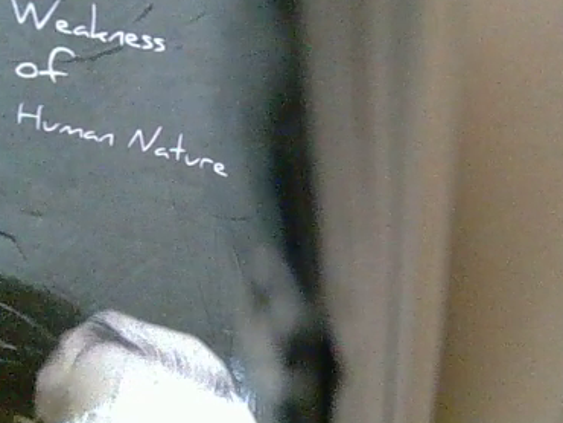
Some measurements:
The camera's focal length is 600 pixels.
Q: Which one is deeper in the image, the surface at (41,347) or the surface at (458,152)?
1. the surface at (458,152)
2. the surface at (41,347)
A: 2
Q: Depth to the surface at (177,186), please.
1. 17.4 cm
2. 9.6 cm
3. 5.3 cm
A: 2
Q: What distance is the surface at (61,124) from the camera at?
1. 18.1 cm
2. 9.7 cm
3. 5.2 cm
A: 2
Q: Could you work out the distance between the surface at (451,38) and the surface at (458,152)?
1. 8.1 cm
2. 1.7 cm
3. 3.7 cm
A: 2
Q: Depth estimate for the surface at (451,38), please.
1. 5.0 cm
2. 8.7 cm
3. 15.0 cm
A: 2
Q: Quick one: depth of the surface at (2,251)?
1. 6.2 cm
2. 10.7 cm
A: 2
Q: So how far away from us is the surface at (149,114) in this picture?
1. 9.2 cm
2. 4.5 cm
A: 1
